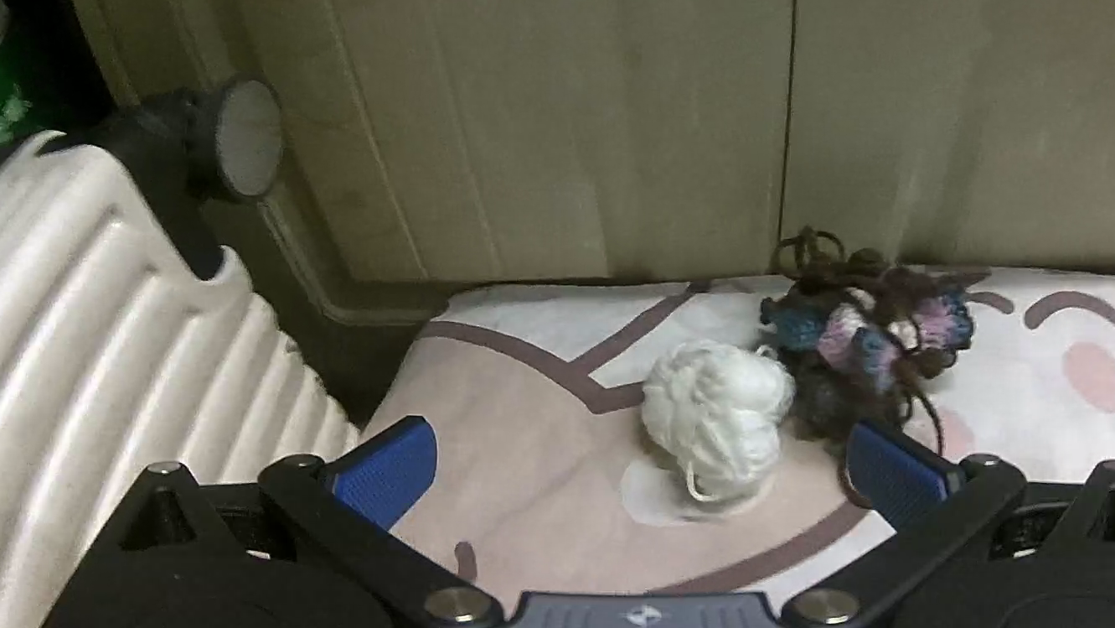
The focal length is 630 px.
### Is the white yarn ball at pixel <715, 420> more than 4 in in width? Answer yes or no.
No.

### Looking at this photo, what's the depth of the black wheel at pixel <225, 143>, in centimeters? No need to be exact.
Roughly 19 cm.

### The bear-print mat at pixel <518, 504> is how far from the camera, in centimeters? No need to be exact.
Roughly 26 cm.

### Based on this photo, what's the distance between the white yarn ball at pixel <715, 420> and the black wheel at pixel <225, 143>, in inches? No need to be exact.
Roughly 8 in.

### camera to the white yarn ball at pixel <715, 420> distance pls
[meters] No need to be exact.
Roughly 0.23 m.

